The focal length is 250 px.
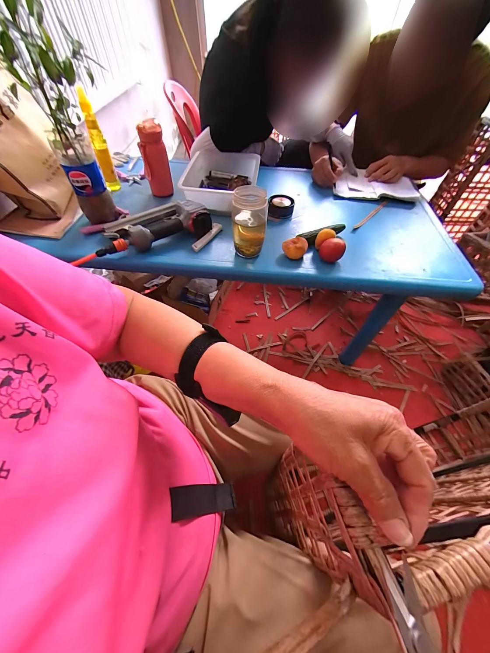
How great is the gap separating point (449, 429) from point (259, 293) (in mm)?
863

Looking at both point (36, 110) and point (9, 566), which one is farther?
point (36, 110)

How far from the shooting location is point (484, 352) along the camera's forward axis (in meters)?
0.859

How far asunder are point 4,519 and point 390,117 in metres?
1.299

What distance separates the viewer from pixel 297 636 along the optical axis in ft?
0.557

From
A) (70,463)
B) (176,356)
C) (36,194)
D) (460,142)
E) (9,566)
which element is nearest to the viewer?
(9,566)

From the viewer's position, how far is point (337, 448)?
17.1cm

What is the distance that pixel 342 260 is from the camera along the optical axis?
0.606 m

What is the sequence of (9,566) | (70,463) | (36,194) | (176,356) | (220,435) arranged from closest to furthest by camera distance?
(9,566)
(70,463)
(176,356)
(220,435)
(36,194)

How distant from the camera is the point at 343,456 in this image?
169 millimetres

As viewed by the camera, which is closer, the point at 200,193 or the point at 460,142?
the point at 200,193

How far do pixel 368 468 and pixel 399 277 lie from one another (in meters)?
0.524

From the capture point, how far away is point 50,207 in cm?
60.1

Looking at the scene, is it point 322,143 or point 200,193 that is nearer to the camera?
point 200,193

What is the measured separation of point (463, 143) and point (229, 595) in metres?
1.378

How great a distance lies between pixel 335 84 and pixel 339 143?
0.167m

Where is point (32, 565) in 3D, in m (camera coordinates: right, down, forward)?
(-0.117, 0.131, 0.135)

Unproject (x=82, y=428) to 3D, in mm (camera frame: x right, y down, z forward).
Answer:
(-125, 78, 190)

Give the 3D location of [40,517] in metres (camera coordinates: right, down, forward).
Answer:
(-0.121, 0.114, 0.146)

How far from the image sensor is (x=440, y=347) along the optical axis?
1027 millimetres

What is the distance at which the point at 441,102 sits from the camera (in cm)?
80.8

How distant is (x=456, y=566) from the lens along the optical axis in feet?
0.571

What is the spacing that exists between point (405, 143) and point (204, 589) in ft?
4.392
